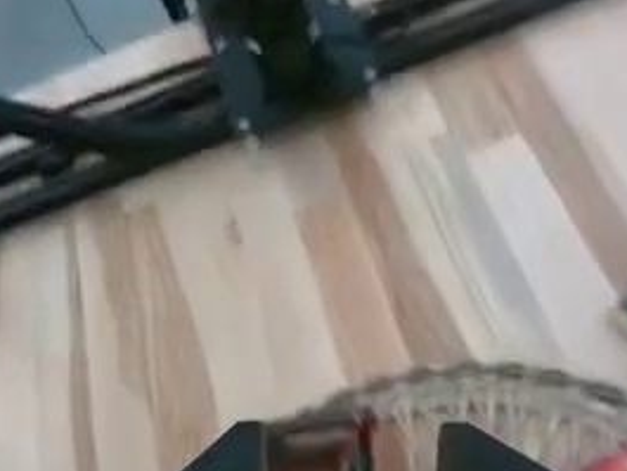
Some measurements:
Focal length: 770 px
How far are point (x=606, y=79) and point (x=318, y=164) from each other (millimeters)? Answer in JSON. -> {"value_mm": 219}
I need to know: is point (x=301, y=214) over 1000 mm from the camera? Answer in JSON. -> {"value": false}
Let me know the depth of point (x=403, y=382). (in millimeters) Answer in JSON. -> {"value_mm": 475}
I need to know which of point (x=583, y=266) and point (x=606, y=79) is farther from the camera. Answer in JSON. -> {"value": "point (x=606, y=79)"}
